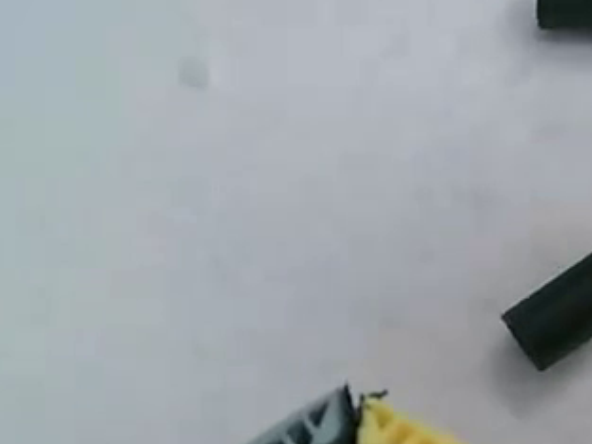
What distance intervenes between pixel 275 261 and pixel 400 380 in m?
0.055

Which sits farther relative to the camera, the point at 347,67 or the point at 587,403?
the point at 347,67

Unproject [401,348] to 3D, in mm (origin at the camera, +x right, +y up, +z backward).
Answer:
(29, -35, -230)

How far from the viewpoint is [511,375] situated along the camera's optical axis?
0.215m

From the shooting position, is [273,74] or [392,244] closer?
[392,244]

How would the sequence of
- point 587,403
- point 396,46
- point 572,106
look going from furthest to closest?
point 396,46
point 572,106
point 587,403

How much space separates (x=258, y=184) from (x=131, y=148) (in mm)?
51

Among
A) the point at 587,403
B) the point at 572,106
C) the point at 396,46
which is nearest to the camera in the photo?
the point at 587,403

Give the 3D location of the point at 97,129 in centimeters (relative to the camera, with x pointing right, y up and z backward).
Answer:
(-6.6, 3.1, -30.3)

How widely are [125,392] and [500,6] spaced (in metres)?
0.162

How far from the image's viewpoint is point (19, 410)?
27.0 cm

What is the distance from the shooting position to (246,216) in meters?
0.266

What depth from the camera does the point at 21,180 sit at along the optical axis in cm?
30.7

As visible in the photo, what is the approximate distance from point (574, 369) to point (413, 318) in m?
0.046

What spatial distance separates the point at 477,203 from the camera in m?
0.238

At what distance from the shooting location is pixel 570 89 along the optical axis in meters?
0.240

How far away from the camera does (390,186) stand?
0.824 ft

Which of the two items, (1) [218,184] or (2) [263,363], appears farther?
(1) [218,184]

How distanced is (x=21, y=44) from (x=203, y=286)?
0.131 m

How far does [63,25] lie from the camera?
329 mm

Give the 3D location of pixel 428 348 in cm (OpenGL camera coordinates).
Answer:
(3.6, -3.4, -22.7)

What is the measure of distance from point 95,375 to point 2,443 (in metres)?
0.035

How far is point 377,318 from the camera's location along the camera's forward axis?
0.775 feet
